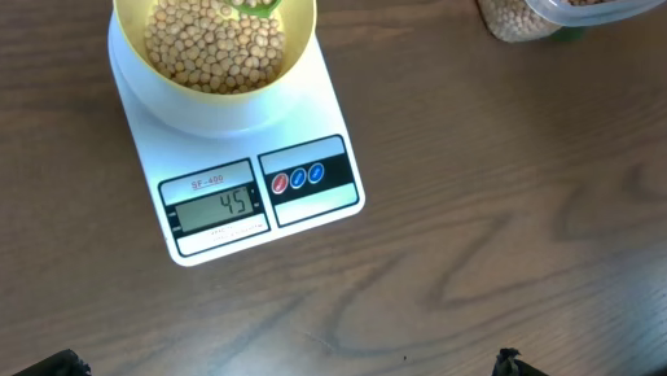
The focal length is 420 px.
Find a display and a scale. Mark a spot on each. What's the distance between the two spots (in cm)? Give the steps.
Display: at (228, 205), depth ~ 30.5 cm
Scale: at (248, 187), depth ~ 30.6 cm
Difference in the image plane ~ 1.9 cm
Depth difference = 30.6 - 30.5 = 0.1 cm
Straight-line distance = sqrt(difference in the image plane**2 + depth difference**2) = sqrt(1.9**2 + 0.1**2) = 1.9 cm
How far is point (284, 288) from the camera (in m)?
0.324
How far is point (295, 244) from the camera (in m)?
0.329
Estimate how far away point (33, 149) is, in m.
0.297
